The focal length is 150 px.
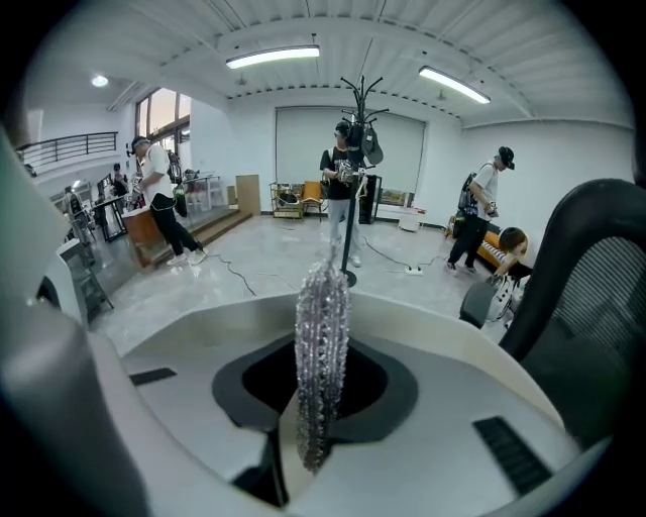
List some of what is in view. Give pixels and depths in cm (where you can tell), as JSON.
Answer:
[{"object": "silvery mesh scrubber", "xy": [321, 352]}, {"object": "coat stand", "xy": [349, 224], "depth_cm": 126.3}]

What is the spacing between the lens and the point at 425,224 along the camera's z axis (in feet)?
11.429

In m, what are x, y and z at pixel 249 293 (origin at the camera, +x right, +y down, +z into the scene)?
(-0.670, 0.352, 1.303)

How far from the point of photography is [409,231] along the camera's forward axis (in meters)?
3.023

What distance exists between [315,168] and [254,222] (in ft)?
6.034

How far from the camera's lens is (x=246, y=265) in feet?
5.567

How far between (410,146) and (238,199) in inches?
171.20

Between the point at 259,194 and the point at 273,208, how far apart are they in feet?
1.693

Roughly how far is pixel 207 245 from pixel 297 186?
224.6 cm

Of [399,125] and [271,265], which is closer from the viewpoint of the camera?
[271,265]

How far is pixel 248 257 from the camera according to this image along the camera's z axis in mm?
1842

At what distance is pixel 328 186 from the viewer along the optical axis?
1618mm

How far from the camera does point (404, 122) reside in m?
2.579

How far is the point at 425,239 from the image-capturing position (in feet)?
8.760

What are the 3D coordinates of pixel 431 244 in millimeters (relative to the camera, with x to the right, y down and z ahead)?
(2001, -188, 2461)

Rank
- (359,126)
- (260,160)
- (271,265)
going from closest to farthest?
(359,126), (271,265), (260,160)

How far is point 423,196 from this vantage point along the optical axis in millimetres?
3223

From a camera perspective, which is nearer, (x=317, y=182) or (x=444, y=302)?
(x=444, y=302)
